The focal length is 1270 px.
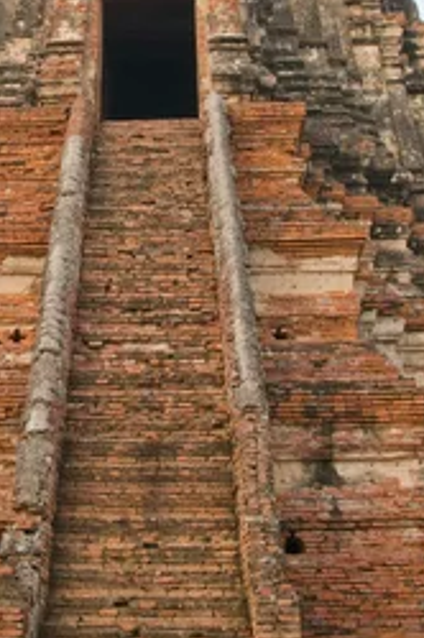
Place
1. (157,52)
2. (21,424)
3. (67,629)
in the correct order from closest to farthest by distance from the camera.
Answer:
1. (67,629)
2. (21,424)
3. (157,52)

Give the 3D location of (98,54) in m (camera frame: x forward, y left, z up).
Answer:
(16.37, 1.48, 3.46)

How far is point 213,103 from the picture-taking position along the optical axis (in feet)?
47.9

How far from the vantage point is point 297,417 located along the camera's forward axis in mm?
10946

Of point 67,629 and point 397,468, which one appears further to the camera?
point 397,468

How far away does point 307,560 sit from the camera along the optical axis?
10.0 meters

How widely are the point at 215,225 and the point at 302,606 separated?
167 inches

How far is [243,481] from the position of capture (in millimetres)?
9157

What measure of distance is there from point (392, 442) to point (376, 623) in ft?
5.65

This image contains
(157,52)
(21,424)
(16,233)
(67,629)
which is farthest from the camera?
(157,52)

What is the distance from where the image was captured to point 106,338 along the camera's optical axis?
11460mm

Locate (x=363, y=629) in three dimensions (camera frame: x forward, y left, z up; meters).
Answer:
(9.47, -1.07, -2.17)

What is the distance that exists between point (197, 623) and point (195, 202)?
5775 millimetres

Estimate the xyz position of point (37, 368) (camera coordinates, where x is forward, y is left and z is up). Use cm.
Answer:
(1035, 141, -40)

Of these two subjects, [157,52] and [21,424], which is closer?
[21,424]

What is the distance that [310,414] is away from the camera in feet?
35.9

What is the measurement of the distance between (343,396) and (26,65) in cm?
899

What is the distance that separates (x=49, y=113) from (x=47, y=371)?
509cm

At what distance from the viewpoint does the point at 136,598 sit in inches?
352

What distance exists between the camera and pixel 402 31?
22430mm

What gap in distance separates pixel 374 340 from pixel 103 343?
3201 mm

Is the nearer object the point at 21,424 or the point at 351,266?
the point at 21,424

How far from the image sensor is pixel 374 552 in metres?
10.1
